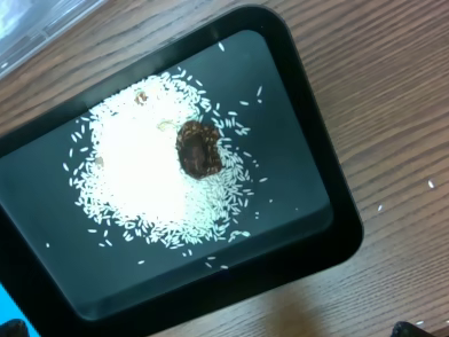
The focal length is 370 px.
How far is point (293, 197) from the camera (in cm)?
29.8
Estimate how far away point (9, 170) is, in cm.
30.2
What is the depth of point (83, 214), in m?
0.312
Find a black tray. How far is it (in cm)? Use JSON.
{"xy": [97, 302], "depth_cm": 34.3}
